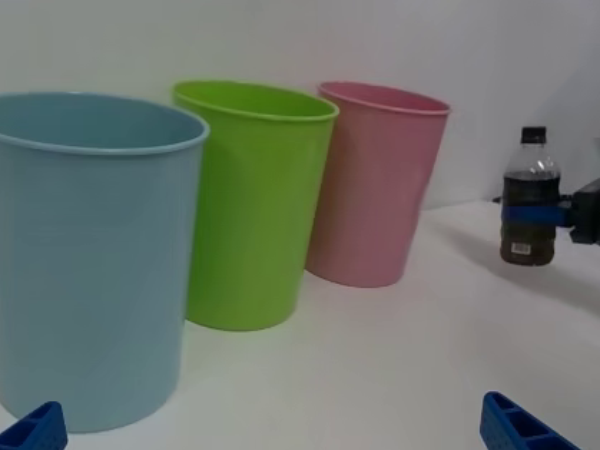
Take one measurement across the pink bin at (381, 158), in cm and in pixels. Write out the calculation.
Real size ≈ 24.2 cm
Edges: (370, 285), (385, 87)
Apparent size = √((385 - 370)² + (285 - 87)²) = 199 px
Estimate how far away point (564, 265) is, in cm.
77.2
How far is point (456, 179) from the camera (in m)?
0.924
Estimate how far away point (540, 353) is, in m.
0.560
